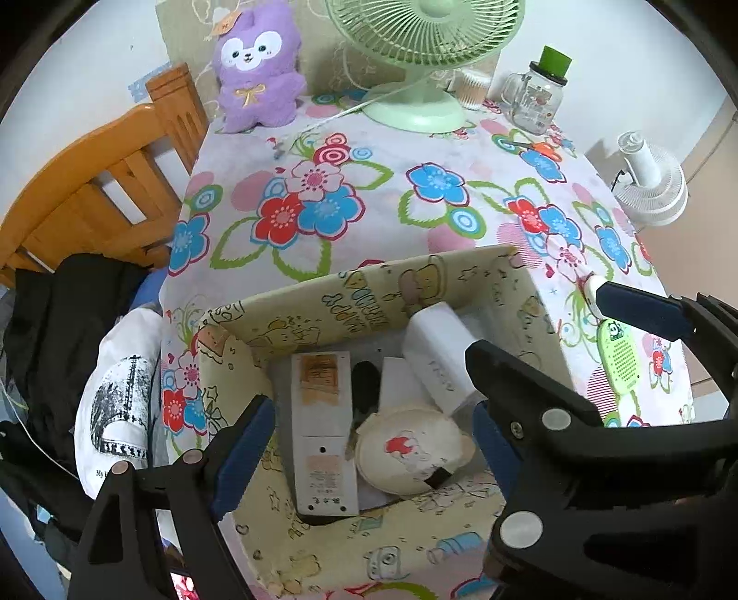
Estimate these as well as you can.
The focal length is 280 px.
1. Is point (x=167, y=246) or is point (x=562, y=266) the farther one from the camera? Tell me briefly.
Farther: point (x=167, y=246)
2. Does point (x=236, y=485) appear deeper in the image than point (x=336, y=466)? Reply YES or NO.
NO
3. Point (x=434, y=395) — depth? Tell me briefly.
The depth is 172 millimetres.
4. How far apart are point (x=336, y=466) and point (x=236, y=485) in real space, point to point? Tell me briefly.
Looks like 116 millimetres.
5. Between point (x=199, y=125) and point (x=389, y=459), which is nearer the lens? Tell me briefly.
It looks like point (x=389, y=459) is nearer.
